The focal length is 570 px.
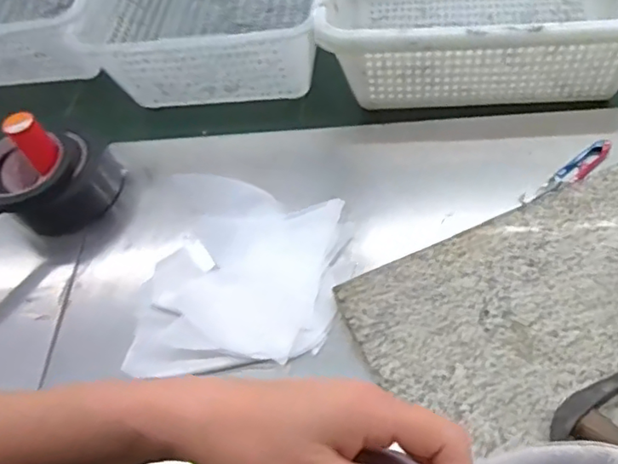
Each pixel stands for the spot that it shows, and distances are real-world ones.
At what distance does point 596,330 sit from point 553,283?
0.183 ft

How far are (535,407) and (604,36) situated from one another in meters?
0.40

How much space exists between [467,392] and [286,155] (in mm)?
449

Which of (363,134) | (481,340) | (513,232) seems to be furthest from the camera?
(363,134)

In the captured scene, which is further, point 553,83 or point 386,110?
point 386,110

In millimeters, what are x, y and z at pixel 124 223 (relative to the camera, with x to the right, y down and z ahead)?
(-195, -6, 655)

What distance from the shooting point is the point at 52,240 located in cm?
66.7

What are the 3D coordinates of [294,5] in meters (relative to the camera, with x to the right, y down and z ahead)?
(-0.016, -0.341, 0.917)

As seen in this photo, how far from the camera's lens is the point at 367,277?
533mm

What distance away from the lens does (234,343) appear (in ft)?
1.72

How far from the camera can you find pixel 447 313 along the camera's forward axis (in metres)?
0.49

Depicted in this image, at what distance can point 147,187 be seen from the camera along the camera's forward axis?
2.235 feet

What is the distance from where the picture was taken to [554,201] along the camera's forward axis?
1.777 ft

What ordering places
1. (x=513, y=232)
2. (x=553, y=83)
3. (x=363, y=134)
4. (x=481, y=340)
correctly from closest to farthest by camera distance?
(x=481, y=340) → (x=513, y=232) → (x=553, y=83) → (x=363, y=134)

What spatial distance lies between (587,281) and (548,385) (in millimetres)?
108

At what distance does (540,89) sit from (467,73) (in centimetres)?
9.3

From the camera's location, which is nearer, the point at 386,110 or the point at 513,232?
the point at 513,232

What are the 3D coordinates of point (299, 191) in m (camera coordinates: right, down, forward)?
(-0.009, -0.055, 0.820)

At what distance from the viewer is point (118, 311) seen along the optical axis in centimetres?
58.7

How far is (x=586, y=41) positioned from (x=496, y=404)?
1.290 ft

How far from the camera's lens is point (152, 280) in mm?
600

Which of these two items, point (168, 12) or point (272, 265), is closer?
point (272, 265)

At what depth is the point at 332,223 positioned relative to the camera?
0.59 metres
